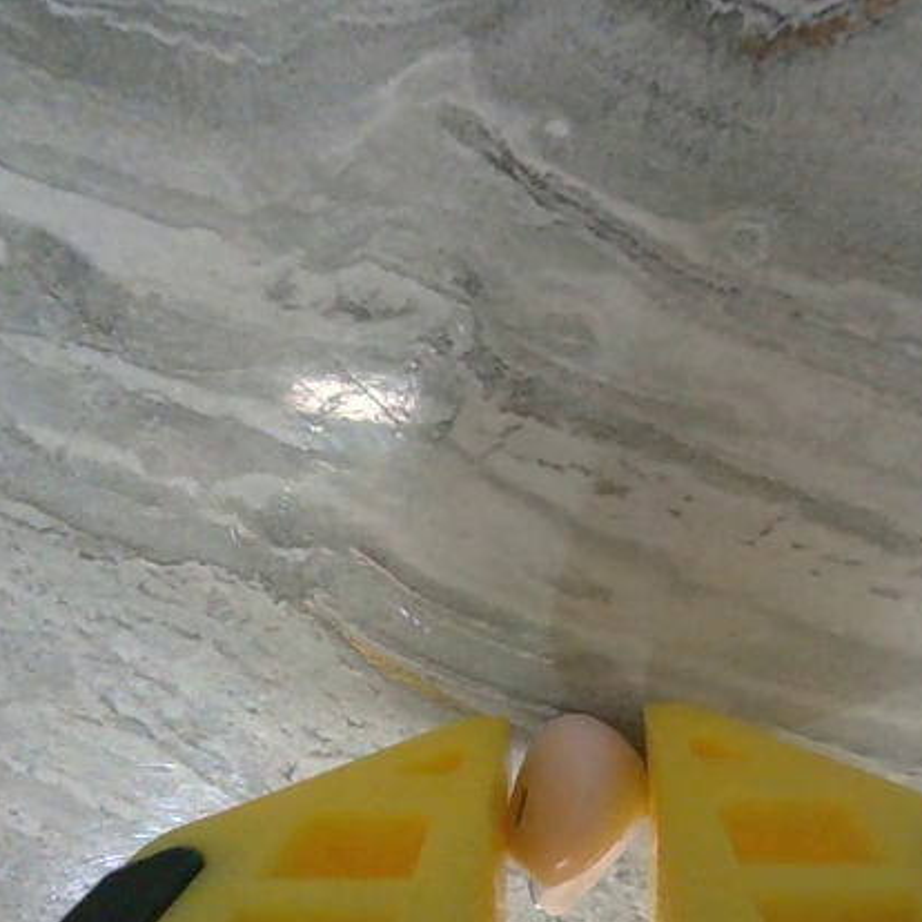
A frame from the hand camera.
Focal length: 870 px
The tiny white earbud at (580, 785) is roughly 13 mm across.
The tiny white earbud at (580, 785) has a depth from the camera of 85 mm.
